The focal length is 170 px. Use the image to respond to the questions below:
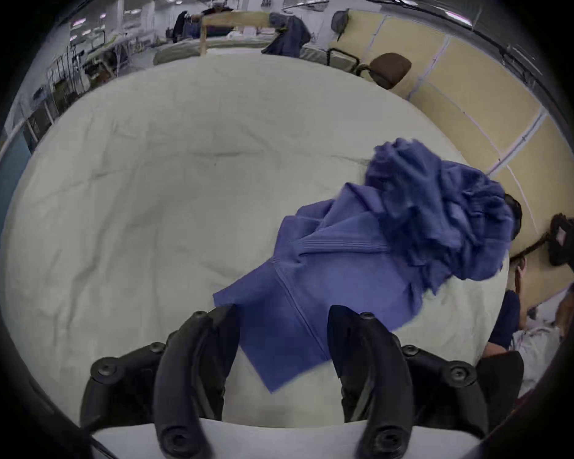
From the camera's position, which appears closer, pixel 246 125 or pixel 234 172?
pixel 234 172

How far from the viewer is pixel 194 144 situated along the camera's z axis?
16.9 centimetres

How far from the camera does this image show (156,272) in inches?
4.24

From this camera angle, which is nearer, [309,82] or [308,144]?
[308,144]

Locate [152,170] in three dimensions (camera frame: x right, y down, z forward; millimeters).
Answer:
(-144, -63, 143)

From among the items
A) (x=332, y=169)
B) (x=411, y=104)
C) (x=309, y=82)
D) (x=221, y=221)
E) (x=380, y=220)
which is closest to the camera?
(x=221, y=221)

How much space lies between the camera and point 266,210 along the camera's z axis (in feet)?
0.50

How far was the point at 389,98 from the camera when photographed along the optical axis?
537 mm

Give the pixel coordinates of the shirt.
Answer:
(387, 242)

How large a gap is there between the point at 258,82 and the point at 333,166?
28.0 centimetres

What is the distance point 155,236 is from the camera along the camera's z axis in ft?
0.39

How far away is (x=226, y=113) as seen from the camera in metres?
0.21

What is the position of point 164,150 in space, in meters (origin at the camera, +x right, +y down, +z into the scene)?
(-0.144, -0.093, 0.157)

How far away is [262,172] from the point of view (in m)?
0.17

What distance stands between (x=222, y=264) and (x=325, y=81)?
1.841 ft

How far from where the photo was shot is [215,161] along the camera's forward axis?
0.538 feet

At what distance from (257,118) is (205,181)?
13.2 centimetres

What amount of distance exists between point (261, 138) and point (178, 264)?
16.9 centimetres
